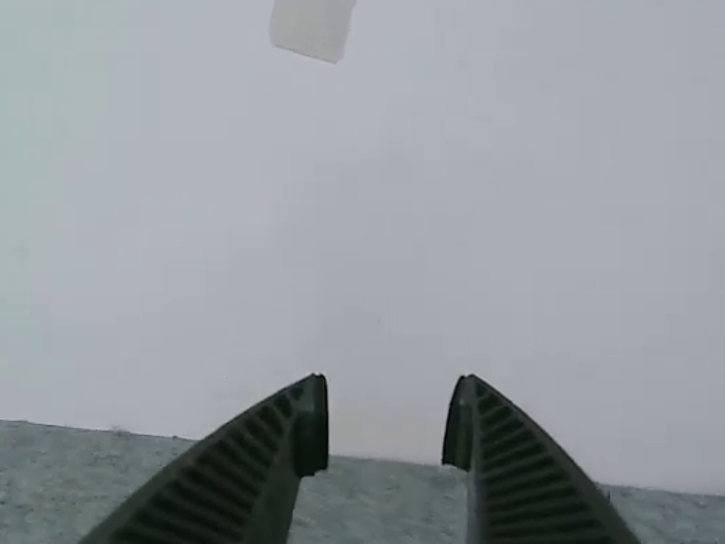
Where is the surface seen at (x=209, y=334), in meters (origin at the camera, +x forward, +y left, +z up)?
(0.480, 0.118, -0.048)

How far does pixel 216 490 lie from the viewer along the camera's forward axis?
0.092 metres

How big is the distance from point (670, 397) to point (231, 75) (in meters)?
0.444

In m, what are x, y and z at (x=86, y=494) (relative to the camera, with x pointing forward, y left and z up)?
(0.421, 0.186, -0.150)

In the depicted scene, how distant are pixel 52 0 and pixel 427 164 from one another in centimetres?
27.1

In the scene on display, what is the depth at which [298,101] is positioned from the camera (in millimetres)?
430

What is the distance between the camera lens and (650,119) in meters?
0.452

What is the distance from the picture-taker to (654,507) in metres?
0.509

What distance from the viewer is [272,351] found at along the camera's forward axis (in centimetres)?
48.8

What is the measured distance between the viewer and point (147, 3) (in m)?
0.406

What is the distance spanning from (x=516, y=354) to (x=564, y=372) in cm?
4.6

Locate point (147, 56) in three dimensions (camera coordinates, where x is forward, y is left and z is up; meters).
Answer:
(0.414, 0.143, 0.144)

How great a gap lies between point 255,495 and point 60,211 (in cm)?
40.8

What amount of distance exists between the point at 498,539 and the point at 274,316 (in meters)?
0.402

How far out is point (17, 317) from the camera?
0.464m

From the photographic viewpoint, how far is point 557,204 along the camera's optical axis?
0.469 meters

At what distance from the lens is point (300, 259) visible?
467mm

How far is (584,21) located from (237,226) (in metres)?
0.285
